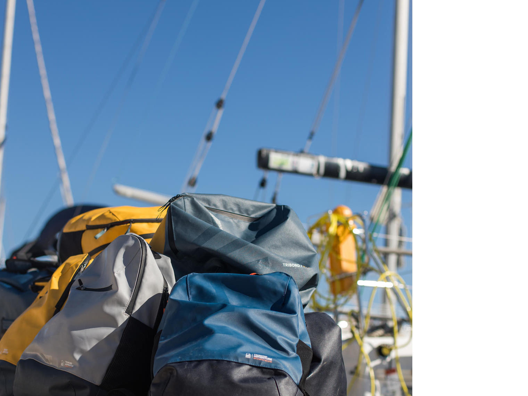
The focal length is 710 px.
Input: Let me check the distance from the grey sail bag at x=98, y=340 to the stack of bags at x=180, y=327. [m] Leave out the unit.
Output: 0.23
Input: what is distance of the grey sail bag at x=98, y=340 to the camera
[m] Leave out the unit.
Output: 1.78
